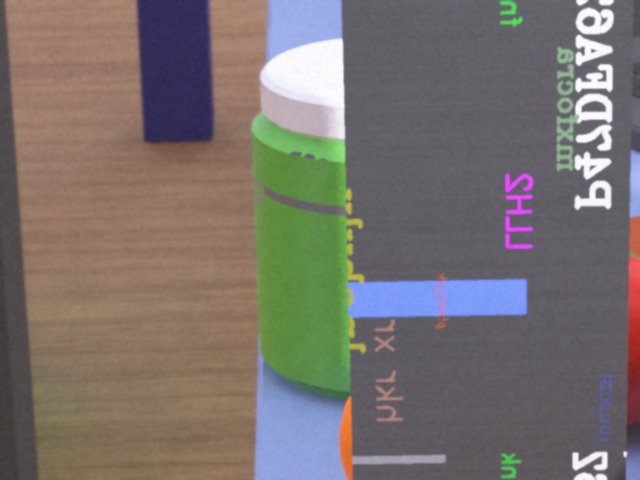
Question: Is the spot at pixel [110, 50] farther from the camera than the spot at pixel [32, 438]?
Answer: yes

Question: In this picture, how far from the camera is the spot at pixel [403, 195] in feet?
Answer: about 2.2 feet

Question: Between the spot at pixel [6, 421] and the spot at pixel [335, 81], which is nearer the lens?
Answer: the spot at pixel [335, 81]

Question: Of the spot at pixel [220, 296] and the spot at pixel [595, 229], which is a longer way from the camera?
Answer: the spot at pixel [220, 296]

